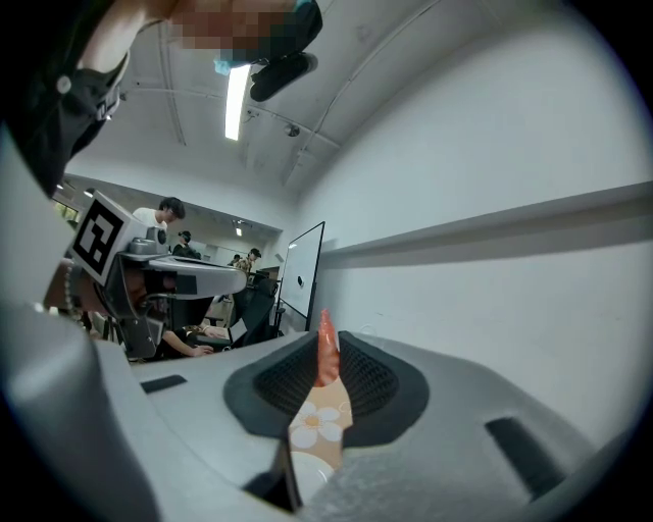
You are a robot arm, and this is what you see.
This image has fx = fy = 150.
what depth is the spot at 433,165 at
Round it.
Approx. 0.68 meters
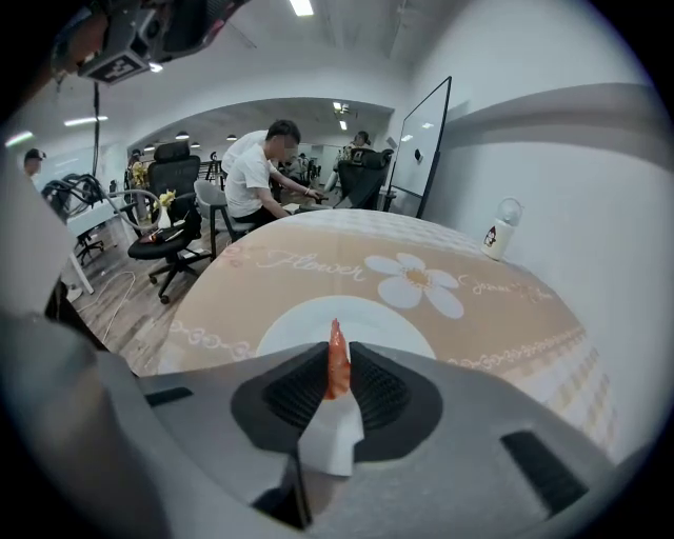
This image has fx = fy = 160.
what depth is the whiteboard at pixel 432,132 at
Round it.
Approx. 0.82 meters
